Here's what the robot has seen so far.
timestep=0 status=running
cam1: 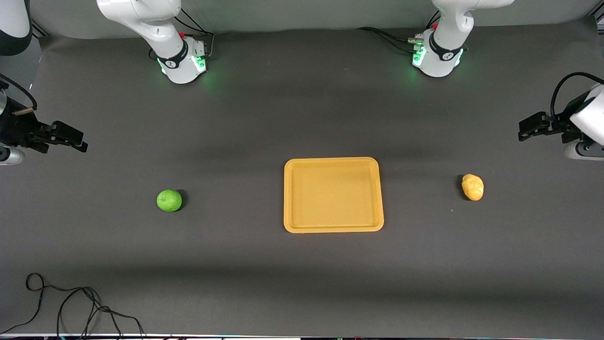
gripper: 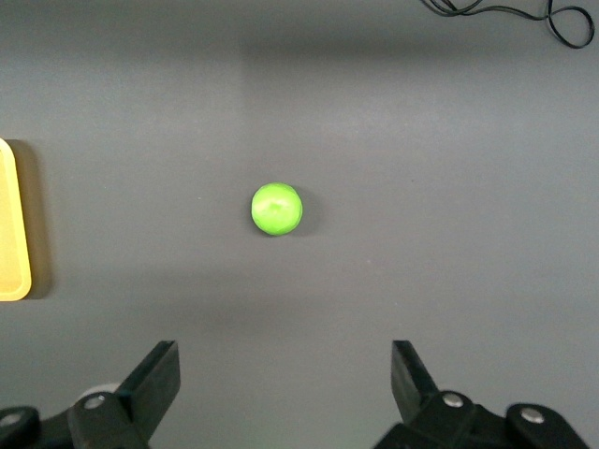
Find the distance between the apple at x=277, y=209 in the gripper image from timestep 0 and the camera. 51.4 cm
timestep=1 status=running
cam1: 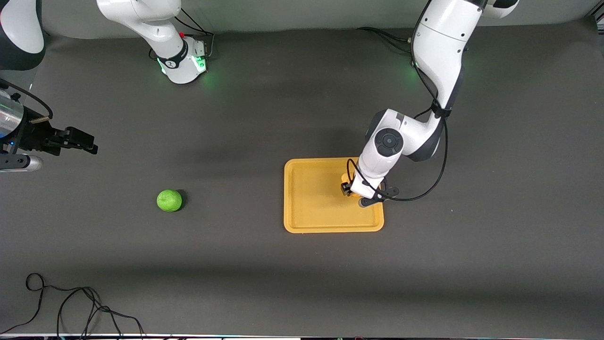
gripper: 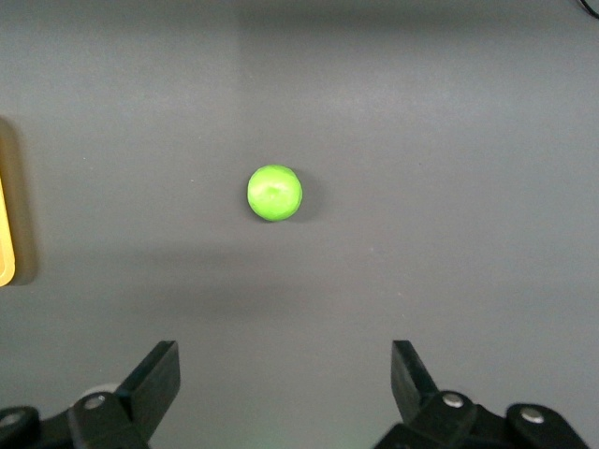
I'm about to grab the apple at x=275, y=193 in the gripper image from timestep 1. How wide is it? 7.7 cm
